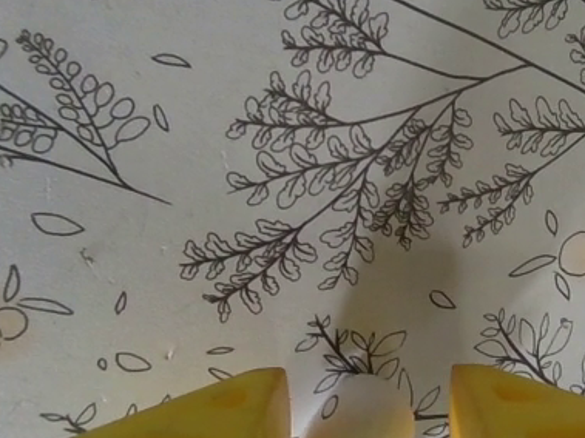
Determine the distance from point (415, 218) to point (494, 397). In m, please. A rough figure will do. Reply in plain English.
Roughly 0.03 m.

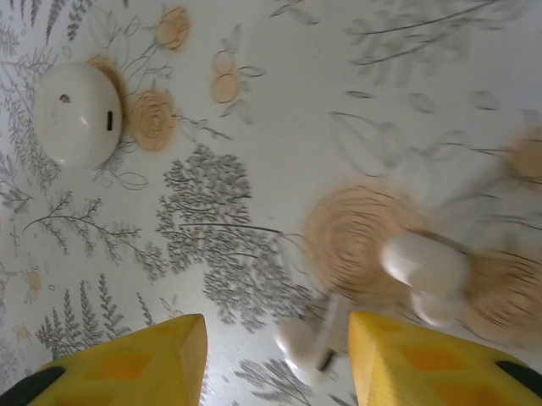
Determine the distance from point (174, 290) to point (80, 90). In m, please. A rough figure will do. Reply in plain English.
Roughly 0.10 m.

